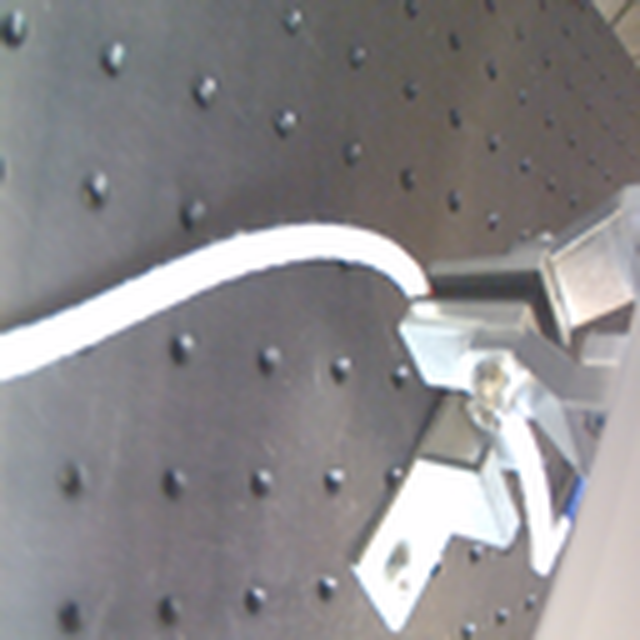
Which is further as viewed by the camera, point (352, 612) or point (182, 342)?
point (352, 612)

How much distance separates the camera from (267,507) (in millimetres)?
138

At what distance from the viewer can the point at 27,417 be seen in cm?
10.3

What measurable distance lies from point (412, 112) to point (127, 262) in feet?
0.344

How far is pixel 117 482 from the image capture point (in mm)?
114

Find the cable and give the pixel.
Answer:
[222, 267]

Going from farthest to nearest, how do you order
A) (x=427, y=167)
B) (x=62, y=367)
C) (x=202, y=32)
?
(x=427, y=167) > (x=202, y=32) > (x=62, y=367)

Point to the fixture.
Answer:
(452,512)

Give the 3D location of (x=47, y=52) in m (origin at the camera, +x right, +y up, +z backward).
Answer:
(-0.061, 0.046, -0.105)

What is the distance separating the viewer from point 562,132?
24.2 cm

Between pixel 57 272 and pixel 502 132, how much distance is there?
0.175 meters

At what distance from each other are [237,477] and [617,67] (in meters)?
0.316

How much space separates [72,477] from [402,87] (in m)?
0.136

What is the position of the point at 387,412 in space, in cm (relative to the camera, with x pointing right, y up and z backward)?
(2.2, -2.1, -16.5)

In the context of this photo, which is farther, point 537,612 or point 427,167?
point 537,612

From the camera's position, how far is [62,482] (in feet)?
0.355

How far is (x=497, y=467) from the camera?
154mm

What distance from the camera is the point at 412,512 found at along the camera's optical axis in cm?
16.7

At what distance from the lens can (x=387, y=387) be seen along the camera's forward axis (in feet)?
0.541
